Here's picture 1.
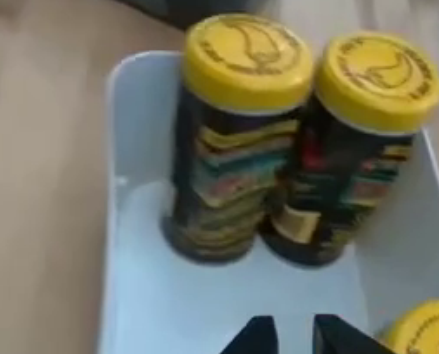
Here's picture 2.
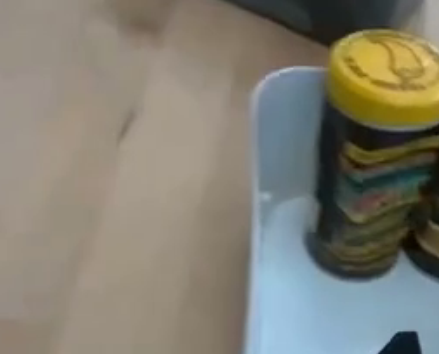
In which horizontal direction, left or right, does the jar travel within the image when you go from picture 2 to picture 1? left
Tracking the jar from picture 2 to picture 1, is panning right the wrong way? yes
